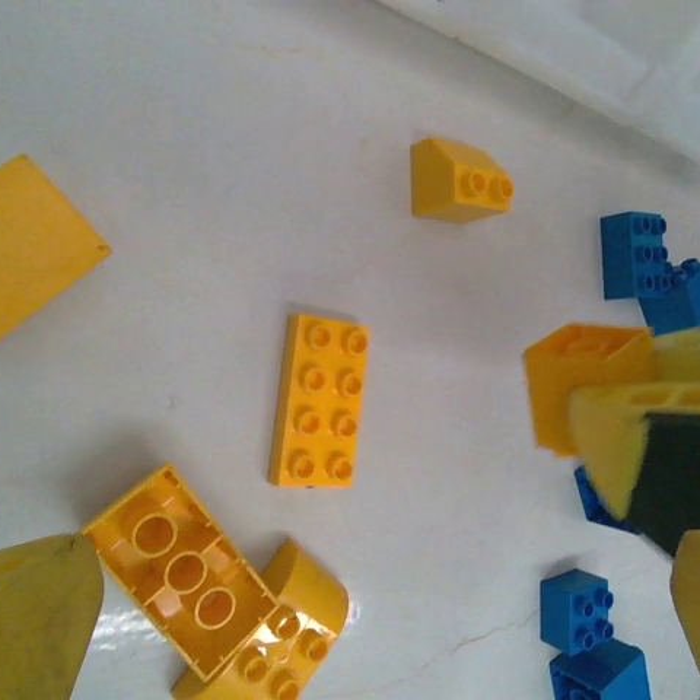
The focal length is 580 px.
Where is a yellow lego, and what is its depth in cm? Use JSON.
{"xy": [6, 244], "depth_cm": 14.1}
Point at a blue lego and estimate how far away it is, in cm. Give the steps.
Position in the image: (576, 601)
Edge pixels: (542, 613), (607, 611)
Span in the image = √((607 - 542)² + (613 - 611)²) = 65 px
True span ≈ 3.4 cm
Depth = focal length × true span / span in the image = 580 × 3.4 / 65 = 30.3 cm
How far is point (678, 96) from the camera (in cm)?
29.0
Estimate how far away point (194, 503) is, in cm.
17.4
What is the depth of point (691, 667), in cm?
38.4
